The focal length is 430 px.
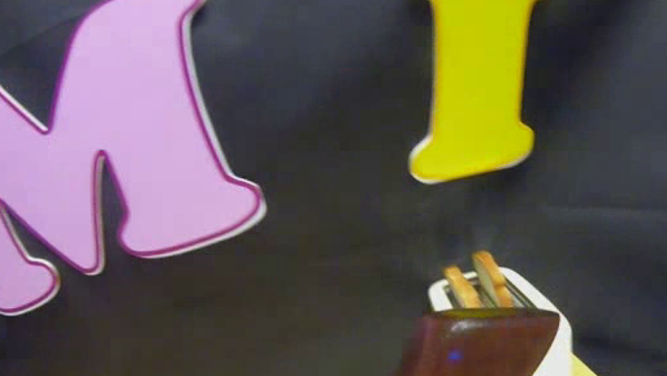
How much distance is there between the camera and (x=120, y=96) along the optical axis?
34.9cm

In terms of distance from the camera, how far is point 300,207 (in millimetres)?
426

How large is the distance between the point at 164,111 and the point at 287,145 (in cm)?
12.5

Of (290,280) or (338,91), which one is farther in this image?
(290,280)

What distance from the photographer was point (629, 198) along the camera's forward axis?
0.445 m

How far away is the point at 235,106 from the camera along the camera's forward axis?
0.380 meters

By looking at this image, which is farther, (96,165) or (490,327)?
(96,165)

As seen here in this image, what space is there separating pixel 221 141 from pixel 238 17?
136 millimetres

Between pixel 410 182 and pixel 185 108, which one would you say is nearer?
pixel 185 108

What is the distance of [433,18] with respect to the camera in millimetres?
386

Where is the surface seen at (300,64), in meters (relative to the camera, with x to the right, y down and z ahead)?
(-0.034, -0.134, 0.381)

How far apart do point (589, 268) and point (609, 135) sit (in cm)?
20.8

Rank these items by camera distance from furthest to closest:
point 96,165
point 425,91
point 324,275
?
point 324,275 > point 425,91 > point 96,165

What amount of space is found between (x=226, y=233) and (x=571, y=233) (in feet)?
1.373

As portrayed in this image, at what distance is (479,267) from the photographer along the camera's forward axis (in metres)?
0.456

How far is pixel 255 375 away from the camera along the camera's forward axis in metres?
0.486

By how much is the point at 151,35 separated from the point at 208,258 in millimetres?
264

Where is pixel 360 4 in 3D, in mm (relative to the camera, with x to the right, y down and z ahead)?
(17, -207, 374)

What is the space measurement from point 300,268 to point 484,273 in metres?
0.207

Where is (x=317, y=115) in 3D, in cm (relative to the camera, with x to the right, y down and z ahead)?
(-1.6, -8.0, 39.8)

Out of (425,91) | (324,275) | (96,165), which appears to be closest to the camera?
(96,165)

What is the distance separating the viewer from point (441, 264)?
0.490 m

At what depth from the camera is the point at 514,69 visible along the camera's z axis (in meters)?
0.416
